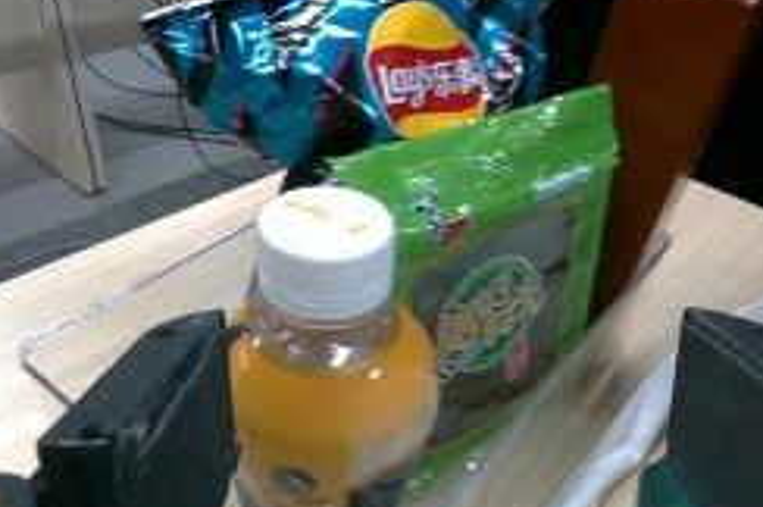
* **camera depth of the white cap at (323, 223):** 146 mm
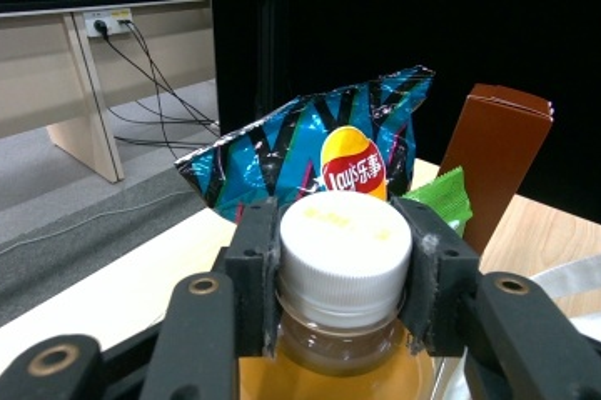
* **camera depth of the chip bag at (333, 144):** 198 mm
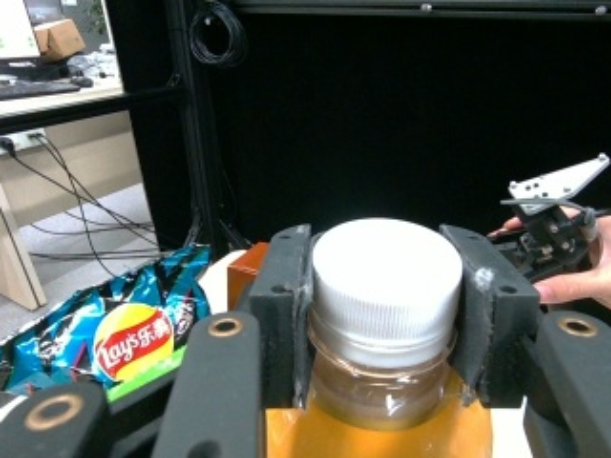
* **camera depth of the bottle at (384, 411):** 83 mm
